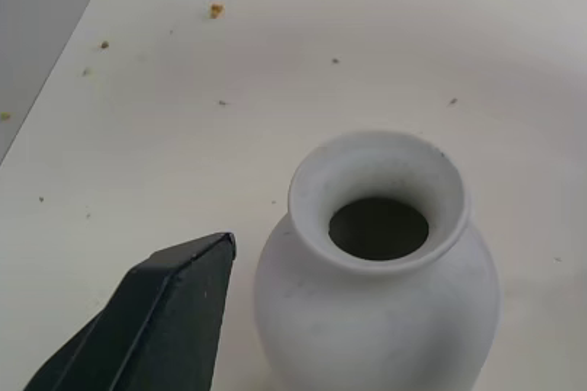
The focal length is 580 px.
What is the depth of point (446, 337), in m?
0.15
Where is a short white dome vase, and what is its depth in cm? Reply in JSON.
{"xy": [378, 321], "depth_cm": 14.2}
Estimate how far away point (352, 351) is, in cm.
14.5
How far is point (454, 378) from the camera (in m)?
0.17
